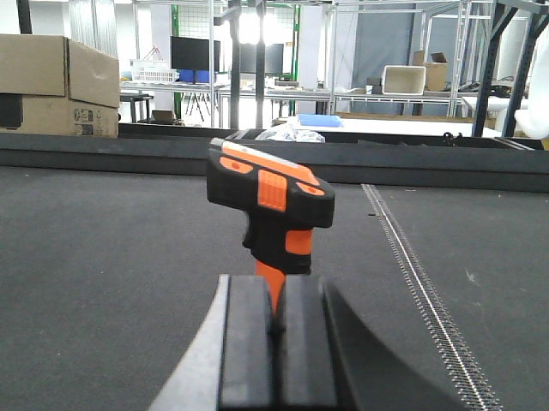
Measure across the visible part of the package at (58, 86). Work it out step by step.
Real size ≈ 21.7 cm
Edge pixels: (56, 133), (61, 36)
Apparent size = √((61 − 56)² + (133 − 36)²) = 97 px
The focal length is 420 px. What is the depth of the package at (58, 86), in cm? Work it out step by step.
Depth = focal length × real size ÷ apparent size = 420 × 21.7 ÷ 97 = 94.0 cm
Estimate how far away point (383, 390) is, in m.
0.07
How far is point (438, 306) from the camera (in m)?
0.46
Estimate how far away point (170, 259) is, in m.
0.55
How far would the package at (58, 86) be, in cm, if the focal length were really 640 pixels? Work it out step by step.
Depth = focal length × real size ÷ apparent size = 640 × 21.7 ÷ 97 = 143.2 cm
